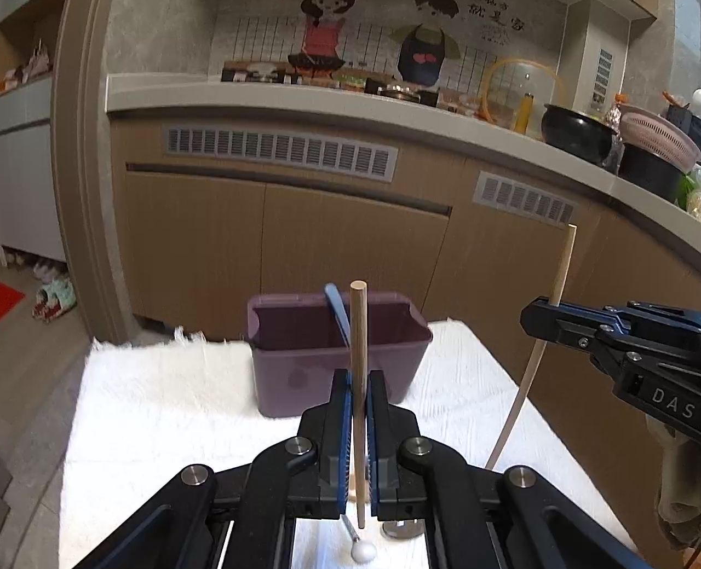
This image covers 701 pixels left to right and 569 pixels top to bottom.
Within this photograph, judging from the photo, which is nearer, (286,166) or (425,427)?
(425,427)

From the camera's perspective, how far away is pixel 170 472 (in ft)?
0.866

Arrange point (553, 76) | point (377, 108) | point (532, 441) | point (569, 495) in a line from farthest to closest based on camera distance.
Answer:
point (553, 76)
point (377, 108)
point (532, 441)
point (569, 495)

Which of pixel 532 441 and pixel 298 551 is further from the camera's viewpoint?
pixel 532 441

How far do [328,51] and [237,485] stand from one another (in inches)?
54.15

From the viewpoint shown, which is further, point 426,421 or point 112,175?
point 112,175

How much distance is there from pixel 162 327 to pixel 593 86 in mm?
1818

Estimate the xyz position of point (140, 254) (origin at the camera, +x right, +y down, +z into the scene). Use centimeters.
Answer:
(-66.1, -9.7, 91.2)

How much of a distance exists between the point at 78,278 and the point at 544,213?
137.0 centimetres

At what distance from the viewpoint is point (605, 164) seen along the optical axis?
713 mm

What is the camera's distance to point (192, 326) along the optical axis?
3.413 feet

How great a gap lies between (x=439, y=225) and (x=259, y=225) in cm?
44.8

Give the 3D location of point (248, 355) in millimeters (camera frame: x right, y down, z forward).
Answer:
(-137, 94, 430)

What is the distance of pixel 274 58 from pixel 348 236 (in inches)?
34.46

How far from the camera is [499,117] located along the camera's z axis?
1113mm

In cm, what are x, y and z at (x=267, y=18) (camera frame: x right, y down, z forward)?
(-33.8, -105.8, 100.1)

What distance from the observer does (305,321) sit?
1.249ft

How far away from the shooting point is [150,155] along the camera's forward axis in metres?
0.751

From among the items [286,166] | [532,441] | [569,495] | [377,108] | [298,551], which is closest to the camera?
[298,551]

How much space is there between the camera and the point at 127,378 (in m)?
0.347

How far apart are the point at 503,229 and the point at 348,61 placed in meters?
0.872

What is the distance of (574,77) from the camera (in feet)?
2.774

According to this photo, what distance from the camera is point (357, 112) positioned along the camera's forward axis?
0.648m
